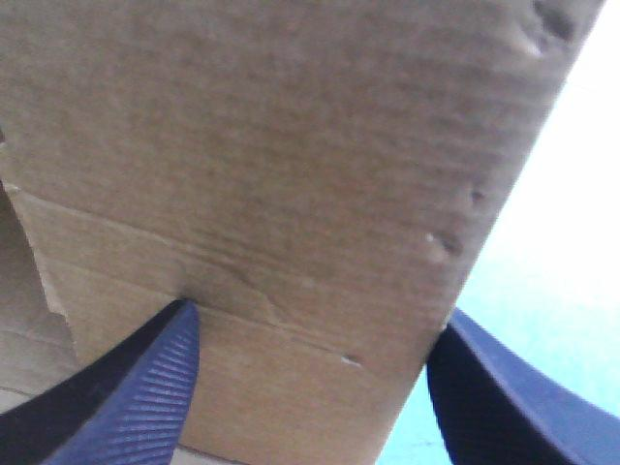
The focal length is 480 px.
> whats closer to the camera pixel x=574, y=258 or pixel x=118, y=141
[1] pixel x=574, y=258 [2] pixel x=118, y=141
[2] pixel x=118, y=141
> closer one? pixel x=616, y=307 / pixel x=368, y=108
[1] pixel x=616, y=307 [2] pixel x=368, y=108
[2] pixel x=368, y=108
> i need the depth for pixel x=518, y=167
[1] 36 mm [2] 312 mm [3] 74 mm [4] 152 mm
[3] 74 mm
